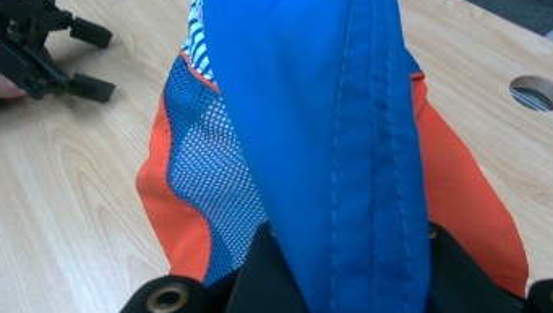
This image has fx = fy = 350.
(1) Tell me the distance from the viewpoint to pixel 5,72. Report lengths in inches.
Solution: Its depth is about 13 in.
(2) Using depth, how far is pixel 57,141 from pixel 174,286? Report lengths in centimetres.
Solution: Close to 36 cm.
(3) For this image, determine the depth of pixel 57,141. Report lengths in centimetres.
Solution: Its depth is about 36 cm.
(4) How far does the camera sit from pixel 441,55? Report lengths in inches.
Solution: Around 15 in.
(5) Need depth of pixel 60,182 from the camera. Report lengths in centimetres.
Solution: Depth: 33 cm.
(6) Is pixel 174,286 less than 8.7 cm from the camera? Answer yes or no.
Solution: yes
